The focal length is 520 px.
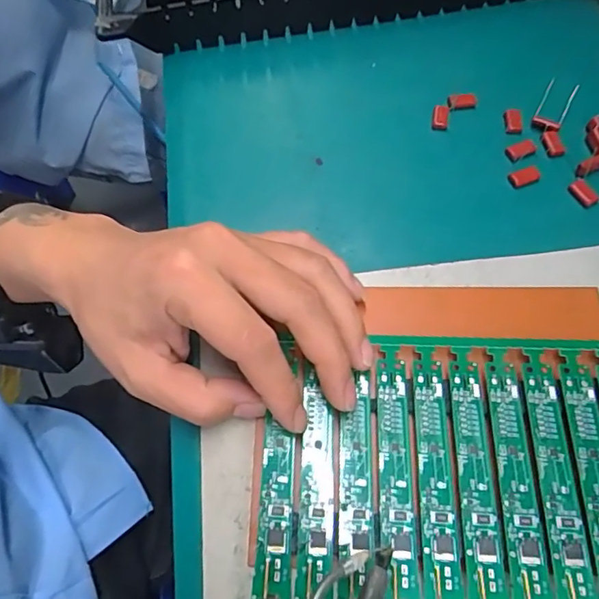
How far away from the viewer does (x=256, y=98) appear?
34.9 cm

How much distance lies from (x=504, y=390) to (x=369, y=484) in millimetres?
76

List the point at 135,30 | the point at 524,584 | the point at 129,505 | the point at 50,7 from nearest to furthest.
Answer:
the point at 524,584 < the point at 135,30 < the point at 129,505 < the point at 50,7

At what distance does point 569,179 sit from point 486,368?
13.4 centimetres

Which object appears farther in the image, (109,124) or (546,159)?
(109,124)

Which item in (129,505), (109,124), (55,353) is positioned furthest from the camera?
(109,124)

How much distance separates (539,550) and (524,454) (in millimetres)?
37

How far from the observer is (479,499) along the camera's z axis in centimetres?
21.9

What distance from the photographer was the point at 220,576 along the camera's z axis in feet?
0.730

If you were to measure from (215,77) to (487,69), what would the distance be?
0.588 feet

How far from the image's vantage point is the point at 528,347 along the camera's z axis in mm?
250

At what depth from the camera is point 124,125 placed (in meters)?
0.621

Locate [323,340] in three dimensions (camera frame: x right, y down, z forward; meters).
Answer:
(0.010, 0.017, 0.221)

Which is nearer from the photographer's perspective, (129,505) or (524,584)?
(524,584)

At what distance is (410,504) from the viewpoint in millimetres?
220

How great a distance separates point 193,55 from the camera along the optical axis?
1.194 ft

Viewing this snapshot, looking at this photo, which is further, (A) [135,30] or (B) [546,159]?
(A) [135,30]

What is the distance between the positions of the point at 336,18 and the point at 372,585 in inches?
13.59

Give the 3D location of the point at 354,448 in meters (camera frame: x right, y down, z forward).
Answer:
(0.024, 0.066, 0.231)

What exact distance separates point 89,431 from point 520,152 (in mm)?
366

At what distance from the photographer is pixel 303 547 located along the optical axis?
0.701 feet

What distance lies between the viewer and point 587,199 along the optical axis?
0.295 m

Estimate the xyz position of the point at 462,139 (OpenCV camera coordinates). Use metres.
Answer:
(0.100, -0.098, 0.321)
